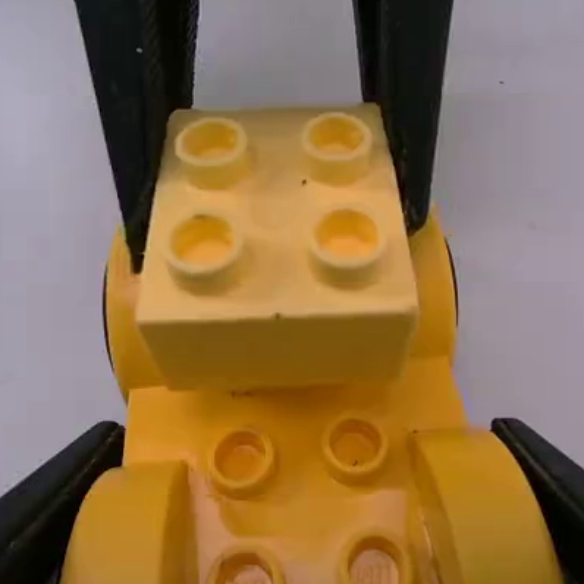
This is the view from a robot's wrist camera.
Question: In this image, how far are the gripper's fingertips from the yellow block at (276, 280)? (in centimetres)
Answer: 3.8cm

